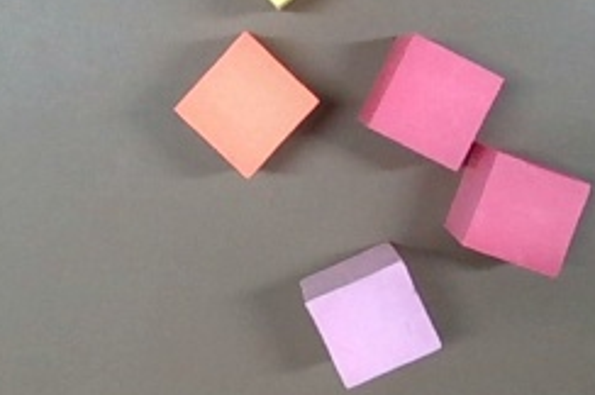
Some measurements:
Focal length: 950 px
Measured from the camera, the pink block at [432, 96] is 54.7 centimeters away.
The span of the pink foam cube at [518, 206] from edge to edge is 7.2 centimeters.
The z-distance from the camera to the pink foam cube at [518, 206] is 55.6 centimeters.
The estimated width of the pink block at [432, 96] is 6.5 centimeters.
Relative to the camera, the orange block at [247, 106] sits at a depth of 54.9 centimeters.
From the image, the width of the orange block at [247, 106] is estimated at 5.8 centimeters.
